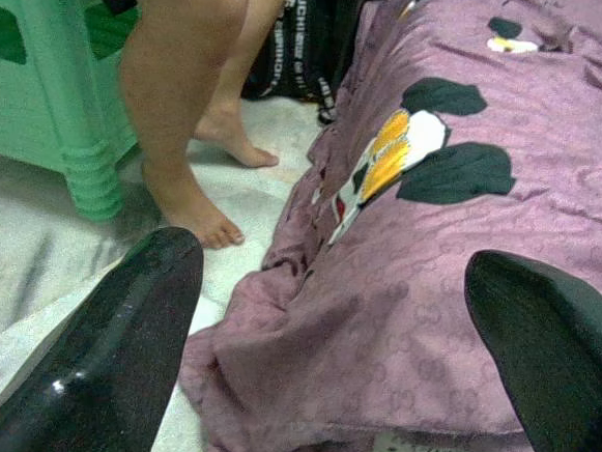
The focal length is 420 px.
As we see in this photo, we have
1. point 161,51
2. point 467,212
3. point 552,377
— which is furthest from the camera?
point 161,51

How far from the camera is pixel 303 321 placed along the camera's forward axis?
341 millimetres

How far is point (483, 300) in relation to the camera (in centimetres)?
9.5

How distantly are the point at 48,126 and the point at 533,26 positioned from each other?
822 mm

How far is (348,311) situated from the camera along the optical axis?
11.54 inches

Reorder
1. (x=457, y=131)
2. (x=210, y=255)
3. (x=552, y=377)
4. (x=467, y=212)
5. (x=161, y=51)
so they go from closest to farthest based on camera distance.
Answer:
(x=552, y=377), (x=467, y=212), (x=457, y=131), (x=161, y=51), (x=210, y=255)

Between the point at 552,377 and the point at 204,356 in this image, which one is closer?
the point at 552,377

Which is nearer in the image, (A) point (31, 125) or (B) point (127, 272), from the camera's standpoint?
(B) point (127, 272)

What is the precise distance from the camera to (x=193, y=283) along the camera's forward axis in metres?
0.10

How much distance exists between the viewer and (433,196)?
1.093 feet

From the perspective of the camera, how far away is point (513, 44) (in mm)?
659

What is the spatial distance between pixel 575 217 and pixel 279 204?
0.65m

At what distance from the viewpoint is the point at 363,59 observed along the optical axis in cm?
108.9

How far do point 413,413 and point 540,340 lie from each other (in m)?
0.17

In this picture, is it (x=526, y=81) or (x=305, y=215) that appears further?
(x=305, y=215)

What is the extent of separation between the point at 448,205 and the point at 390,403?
0.15 metres

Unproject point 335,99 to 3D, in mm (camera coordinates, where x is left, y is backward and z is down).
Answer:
(-97, -1200, -362)

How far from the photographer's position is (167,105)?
1.818 feet

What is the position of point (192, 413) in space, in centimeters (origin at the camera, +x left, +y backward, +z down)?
(15.0, -57.9, 25.7)

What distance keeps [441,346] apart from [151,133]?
51.3cm

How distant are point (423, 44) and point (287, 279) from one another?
40.2 centimetres

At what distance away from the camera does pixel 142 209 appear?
840 mm

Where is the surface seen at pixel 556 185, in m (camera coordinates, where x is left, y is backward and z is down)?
(-0.213, -0.344, -0.034)
